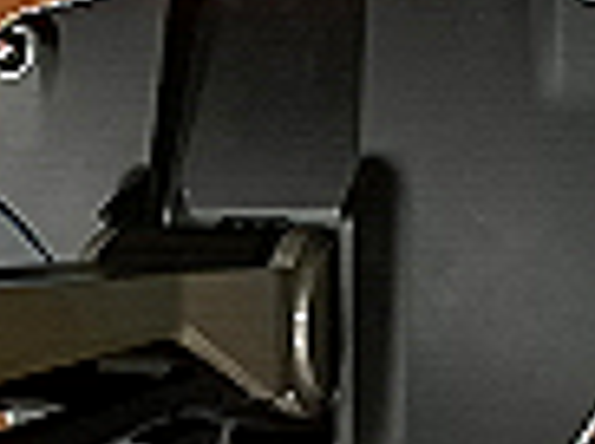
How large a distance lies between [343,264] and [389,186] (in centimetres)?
6.9

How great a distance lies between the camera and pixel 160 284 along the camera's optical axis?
277mm

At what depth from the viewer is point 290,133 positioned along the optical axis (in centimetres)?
49.8

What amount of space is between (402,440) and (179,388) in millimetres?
175

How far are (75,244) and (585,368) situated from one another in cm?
42.0

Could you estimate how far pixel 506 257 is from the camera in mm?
397

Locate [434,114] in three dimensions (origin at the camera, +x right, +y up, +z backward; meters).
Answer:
(0.100, 0.079, -0.424)

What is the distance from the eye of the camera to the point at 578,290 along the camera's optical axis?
1.246 ft

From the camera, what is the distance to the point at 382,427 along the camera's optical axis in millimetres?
403

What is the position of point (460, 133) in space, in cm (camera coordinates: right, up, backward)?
(11.7, 6.3, -41.7)

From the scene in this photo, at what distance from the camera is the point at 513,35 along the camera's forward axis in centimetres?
41.1

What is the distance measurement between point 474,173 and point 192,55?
292 mm

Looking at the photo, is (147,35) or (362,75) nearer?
(362,75)

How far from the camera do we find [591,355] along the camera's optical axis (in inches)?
14.67

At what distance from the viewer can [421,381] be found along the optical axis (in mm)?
404

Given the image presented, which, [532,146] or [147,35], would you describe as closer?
[532,146]

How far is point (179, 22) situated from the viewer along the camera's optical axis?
0.547 m

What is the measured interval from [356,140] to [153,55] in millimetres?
205

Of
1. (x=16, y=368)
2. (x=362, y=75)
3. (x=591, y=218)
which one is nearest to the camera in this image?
(x=16, y=368)

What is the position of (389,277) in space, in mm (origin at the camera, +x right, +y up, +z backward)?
(65, -39, -419)

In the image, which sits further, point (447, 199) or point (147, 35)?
point (147, 35)

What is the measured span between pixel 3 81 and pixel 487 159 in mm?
479

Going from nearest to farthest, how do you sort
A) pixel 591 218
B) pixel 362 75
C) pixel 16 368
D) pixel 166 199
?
pixel 16 368 < pixel 591 218 < pixel 362 75 < pixel 166 199
